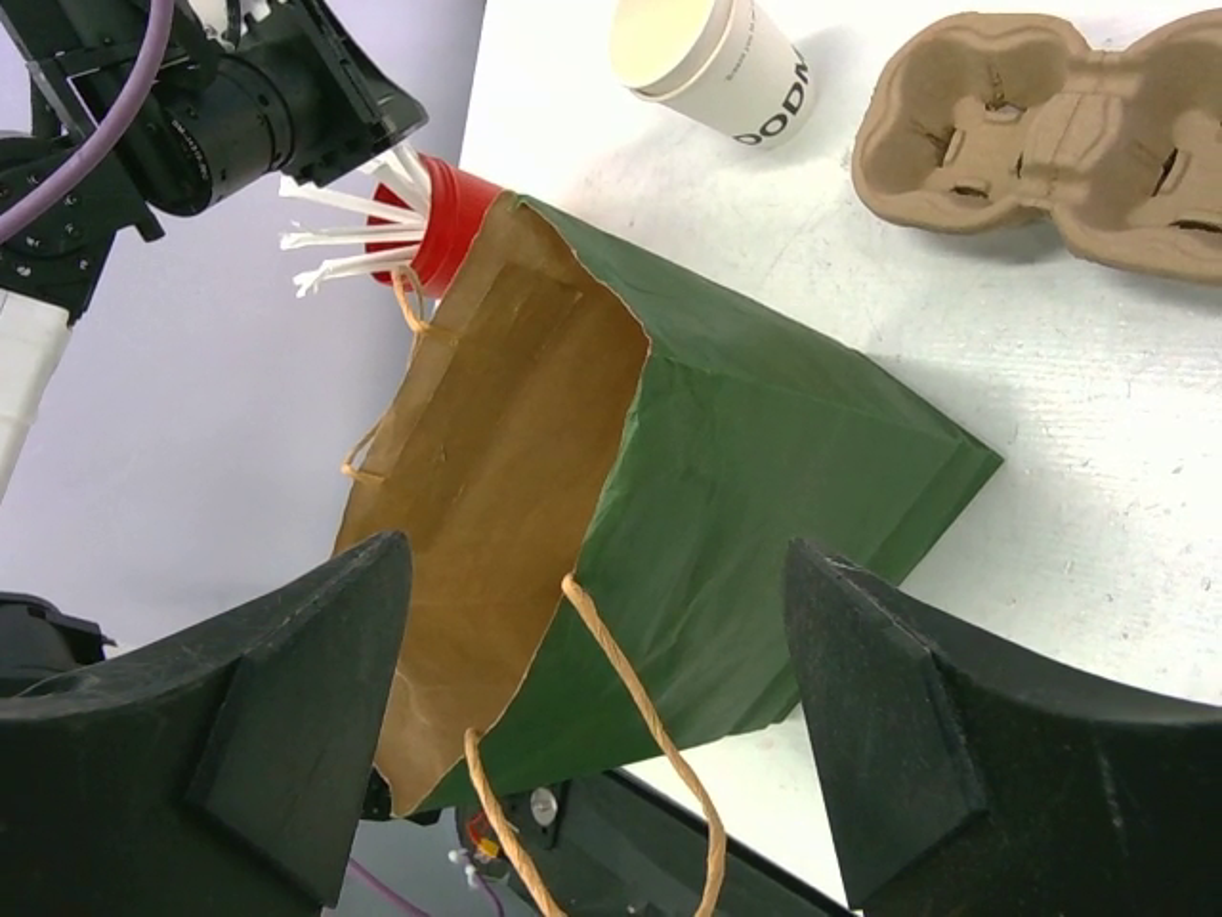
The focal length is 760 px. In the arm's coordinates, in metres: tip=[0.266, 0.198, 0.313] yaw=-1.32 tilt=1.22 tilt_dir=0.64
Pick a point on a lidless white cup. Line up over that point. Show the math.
Lidless white cup: pixel (711, 58)
Where the gripper would land: (1063, 578)
Error right in the picture ≈ -0.118 m
Error up in the picture ≈ 0.290 m
Picture right, in the arm's axes = (cos(yaw), sin(yaw)) = (cos(-1.32), sin(-1.32)) = (0.248, -0.969)
Picture up, in the arm's axes = (-sin(yaw), cos(yaw)) = (0.969, 0.248)
Move = error right × picture right + error up × picture up = -0.118 × (0.248, -0.969) + 0.290 × (0.969, 0.248) = (0.252, 0.186) m
New position = tip + move = (0.266, 0.198) + (0.252, 0.186) = (0.518, 0.384) m
Distance to move = √(0.252² + 0.186²) = 0.313 m
Lined up to begin with (within 0.02 m)? 0.313 ≥ 0.02, so no
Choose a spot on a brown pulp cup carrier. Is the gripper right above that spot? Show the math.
Brown pulp cup carrier: pixel (999, 123)
Where the gripper would land: (1063, 578)
Error right in the picture ≈ -0.001 m
Error up in the picture ≈ 0.239 m
Picture right, in the arm's axes = (cos(yaw), sin(yaw)) = (cos(-1.32), sin(-1.32)) = (0.248, -0.969)
Picture up, in the arm's axes = (-sin(yaw), cos(yaw)) = (0.969, 0.248)
Move = error right × picture right + error up × picture up = -0.001 × (0.248, -0.969) + 0.239 × (0.969, 0.248) = (0.231, 0.060) m
New position = tip + move = (0.266, 0.198) + (0.231, 0.060) = (0.497, 0.258) m
Distance to move = √(0.231² + 0.060²) = 0.239 m
Lined up (within 0.02 m)? 0.239 ≥ 0.02, so no
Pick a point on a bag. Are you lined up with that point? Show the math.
Bag: pixel (608, 419)
Where the gripper would land: (1063, 578)
Error right in the picture ≈ -0.156 m
Error up in the picture ≈ 0.079 m
Picture right, in the arm's axes = (cos(yaw), sin(yaw)) = (cos(-1.32), sin(-1.32)) = (0.248, -0.969)
Picture up, in the arm's axes = (-sin(yaw), cos(yaw)) = (0.969, 0.248)
Move = error right × picture right + error up × picture up = -0.156 × (0.248, -0.969) + 0.079 × (0.969, 0.248) = (0.038, 0.171) m
New position = tip + move = (0.266, 0.198) + (0.038, 0.171) = (0.304, 0.369) m
Distance to move = √(0.038² + 0.171²) = 0.175 m
Lined up (within 0.02 m)? 0.175 ≥ 0.02, so no
